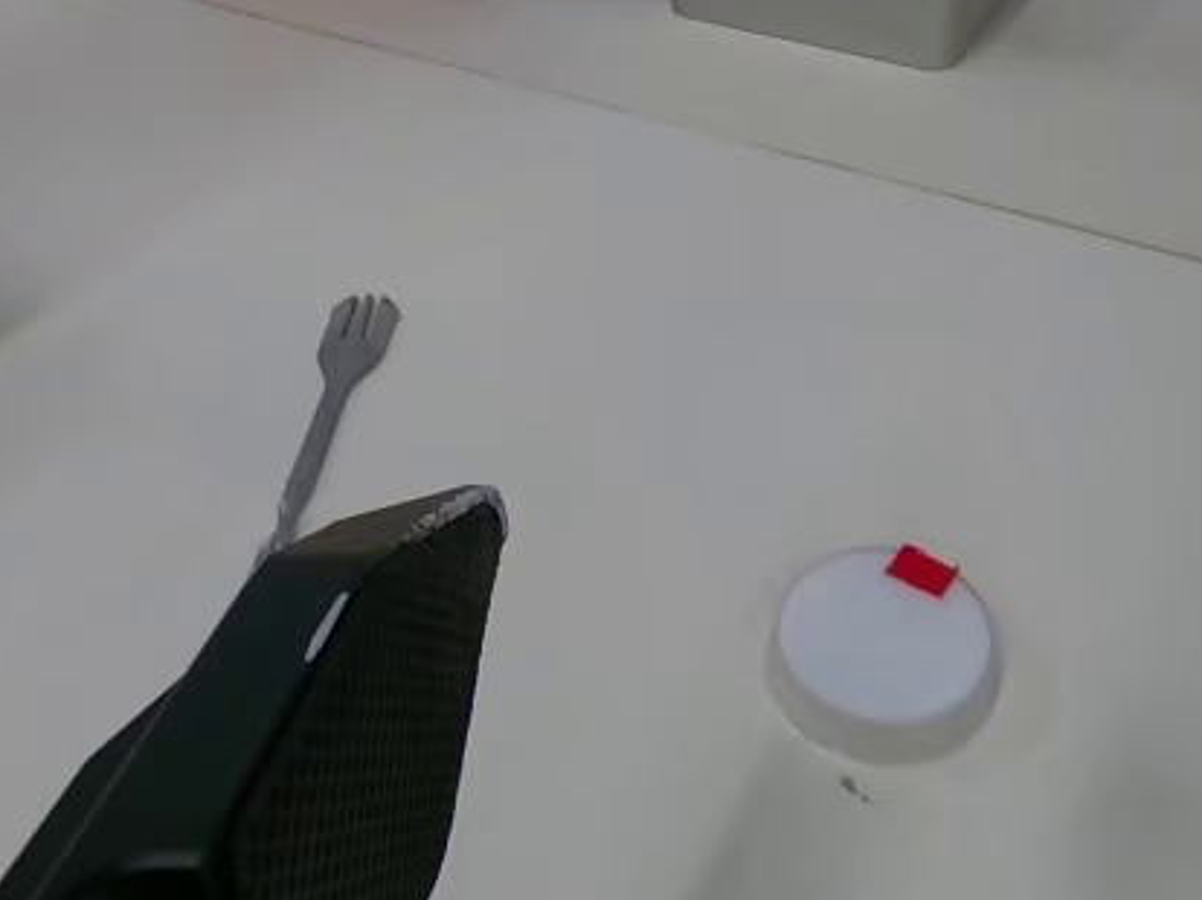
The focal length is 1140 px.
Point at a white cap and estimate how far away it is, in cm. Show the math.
Location: (881, 663)
Opposite edges: (773, 654), (994, 654)
Apparent size = 994 − 773 = 221 px
Physical size ≈ 3.7 cm
Distance from the camera = focal length × physical size ÷ apparent size = 1140 × 3.7 ÷ 221 = 19.1 cm
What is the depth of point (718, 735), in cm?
18.3
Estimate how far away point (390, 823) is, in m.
0.074
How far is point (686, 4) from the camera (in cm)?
41.5
